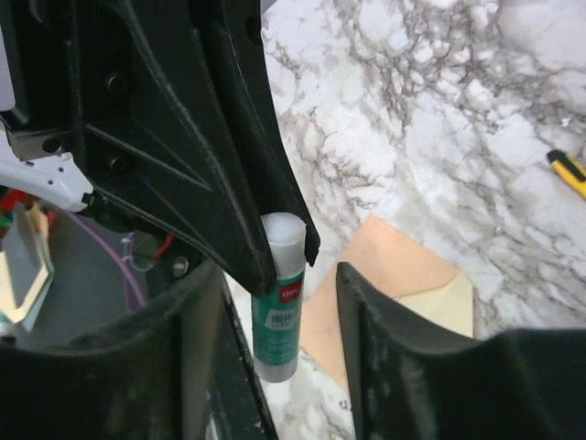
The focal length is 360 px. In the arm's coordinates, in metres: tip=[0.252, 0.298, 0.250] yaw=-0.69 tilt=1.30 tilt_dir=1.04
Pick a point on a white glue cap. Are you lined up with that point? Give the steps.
White glue cap: pixel (284, 226)
Spot straight below the gripper: (281, 269)
Error right in the image ~ 0.021 m
Error up in the image ~ 0.003 m
Image right, in the arm's axes = (cos(yaw), sin(yaw)) = (cos(-0.69), sin(-0.69)) = (0.771, -0.637)
Image up, in the arm's axes = (-sin(yaw), cos(yaw)) = (0.637, 0.771)
Move = error right * image right + error up * image up = 0.021 * (0.771, -0.637) + 0.003 * (0.637, 0.771) = (0.018, -0.011) m
New position = tip + move = (0.252, 0.298) + (0.018, -0.011) = (0.270, 0.287) m
Length of the move = sqrt(0.018**2 + (-0.011)**2) = 0.021 m
Lined up (within 0.02 m)? 0.021 >= 0.02, so no
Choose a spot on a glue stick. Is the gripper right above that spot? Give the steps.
Glue stick: pixel (276, 311)
Spot straight below the gripper: (281, 269)
Error right in the image ~ 0.009 m
Error up in the image ~ -0.020 m
Image right, in the arm's axes = (cos(yaw), sin(yaw)) = (cos(-0.69), sin(-0.69)) = (0.771, -0.637)
Image up, in the arm's axes = (-sin(yaw), cos(yaw)) = (0.637, 0.771)
Move = error right * image right + error up * image up = 0.009 * (0.771, -0.637) + (-0.020) * (0.637, 0.771) = (-0.006, -0.021) m
New position = tip + move = (0.252, 0.298) + (-0.006, -0.021) = (0.246, 0.277) m
Length of the move = sqrt((-0.006)**2 + (-0.021)**2) = 0.022 m
Lined up (within 0.02 m)? 0.022 >= 0.02, so no
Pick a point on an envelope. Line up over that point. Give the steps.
Envelope: pixel (401, 268)
Spot straight below the gripper: (281, 269)
Error right in the image ~ -0.006 m (as if seen from straight overhead; perspective puts the point's pixel right of the landing spot)
Error up in the image ~ 0.055 m
Image right, in the arm's axes = (cos(yaw), sin(yaw)) = (cos(-0.69), sin(-0.69)) = (0.771, -0.637)
Image up, in the arm's axes = (-sin(yaw), cos(yaw)) = (0.637, 0.771)
Move = error right * image right + error up * image up = -0.006 * (0.771, -0.637) + 0.055 * (0.637, 0.771) = (0.030, 0.046) m
New position = tip + move = (0.252, 0.298) + (0.030, 0.046) = (0.282, 0.344) m
Length of the move = sqrt(0.030**2 + 0.046**2) = 0.055 m
Lined up already (within 0.02 m)? 0.055 >= 0.02, so no
